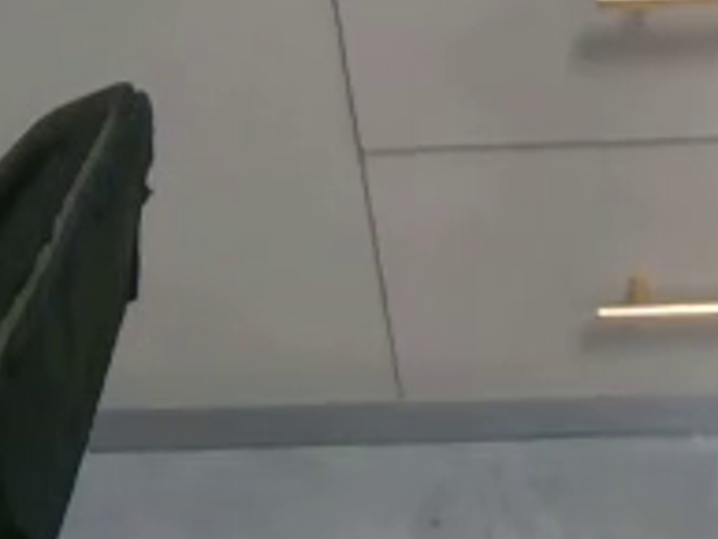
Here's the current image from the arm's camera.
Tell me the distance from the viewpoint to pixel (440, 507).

Maybe 0.846 m.

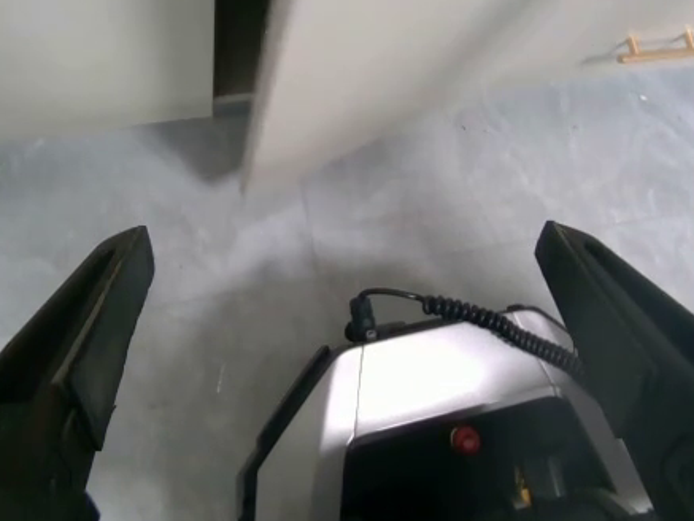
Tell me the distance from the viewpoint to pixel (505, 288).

Maybe 0.858 m.

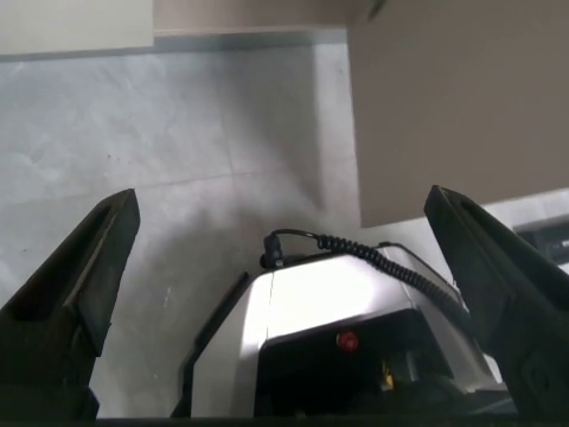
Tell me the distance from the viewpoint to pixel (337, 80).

Maybe 0.897 m.

